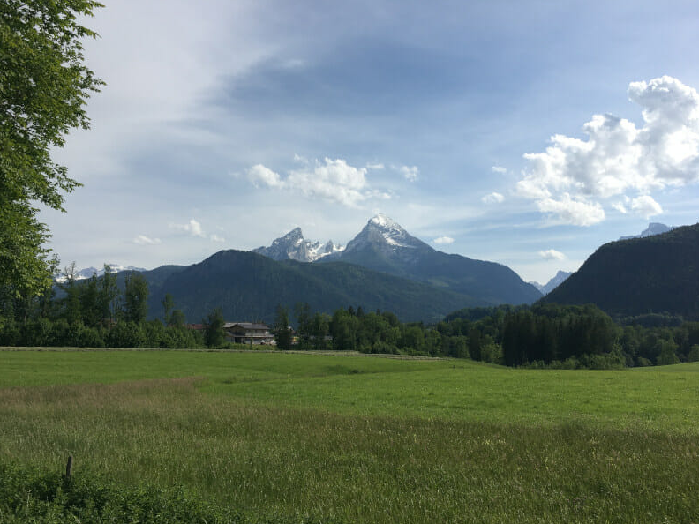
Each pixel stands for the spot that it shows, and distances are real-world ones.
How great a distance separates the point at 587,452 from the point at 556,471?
2704 mm

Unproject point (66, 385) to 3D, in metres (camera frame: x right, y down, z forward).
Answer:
(-24.27, 10.62, 36.60)

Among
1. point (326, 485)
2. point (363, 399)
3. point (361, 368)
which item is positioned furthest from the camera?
point (361, 368)

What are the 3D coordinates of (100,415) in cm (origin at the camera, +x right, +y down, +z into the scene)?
(-1336, 820, 2286)

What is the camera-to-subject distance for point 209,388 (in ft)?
131

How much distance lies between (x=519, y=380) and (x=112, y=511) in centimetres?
4125

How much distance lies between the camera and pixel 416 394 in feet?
108

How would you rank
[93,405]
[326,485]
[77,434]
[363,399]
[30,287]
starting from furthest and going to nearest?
[363,399] > [93,405] > [30,287] > [77,434] > [326,485]

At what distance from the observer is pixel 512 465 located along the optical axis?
13174 millimetres

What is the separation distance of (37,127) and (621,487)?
27.4m

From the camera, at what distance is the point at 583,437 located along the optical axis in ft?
54.7

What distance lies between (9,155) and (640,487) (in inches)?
963

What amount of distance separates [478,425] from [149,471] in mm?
13670

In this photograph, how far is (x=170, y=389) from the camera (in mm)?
36608

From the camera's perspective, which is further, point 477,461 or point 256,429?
point 256,429

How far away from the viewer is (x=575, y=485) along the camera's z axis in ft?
37.5

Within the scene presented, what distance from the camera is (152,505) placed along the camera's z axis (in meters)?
9.39

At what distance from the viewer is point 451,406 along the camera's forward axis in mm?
27112

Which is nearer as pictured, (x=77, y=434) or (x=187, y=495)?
(x=187, y=495)

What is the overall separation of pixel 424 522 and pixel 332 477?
3.81 m

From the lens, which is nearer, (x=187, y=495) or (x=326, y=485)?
(x=187, y=495)

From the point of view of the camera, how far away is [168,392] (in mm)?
34858

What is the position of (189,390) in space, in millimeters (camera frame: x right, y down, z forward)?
(-13730, 10994, 36542)
